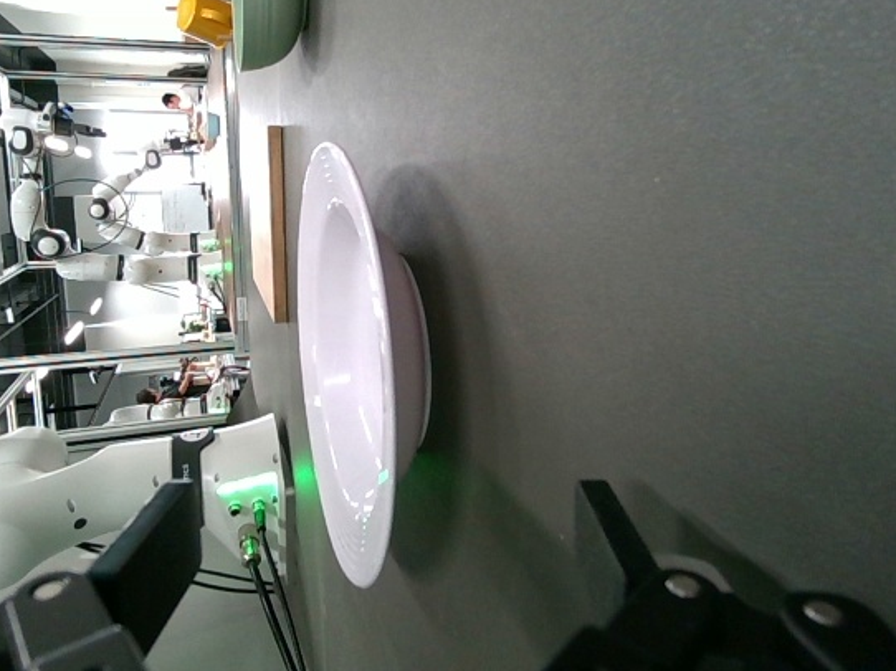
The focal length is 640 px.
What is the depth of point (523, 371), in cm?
20.5
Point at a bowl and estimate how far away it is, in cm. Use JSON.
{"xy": [366, 448], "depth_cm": 35.0}
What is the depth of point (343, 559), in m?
0.325
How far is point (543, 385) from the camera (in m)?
0.194
